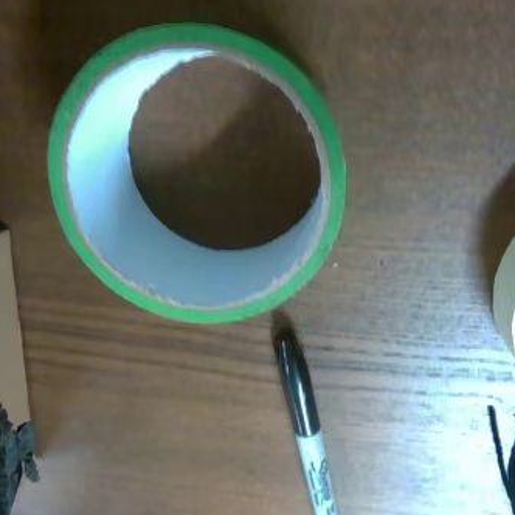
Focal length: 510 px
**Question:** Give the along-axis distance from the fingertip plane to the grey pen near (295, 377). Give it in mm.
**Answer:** Around 106 millimetres.

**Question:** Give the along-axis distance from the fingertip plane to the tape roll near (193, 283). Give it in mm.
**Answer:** Around 87 millimetres.

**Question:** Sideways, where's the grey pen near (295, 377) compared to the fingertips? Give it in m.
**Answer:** Right: 0.012 metres.

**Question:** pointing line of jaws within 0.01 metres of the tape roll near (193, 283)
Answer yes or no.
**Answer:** No.

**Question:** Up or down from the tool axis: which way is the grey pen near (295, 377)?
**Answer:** Down.

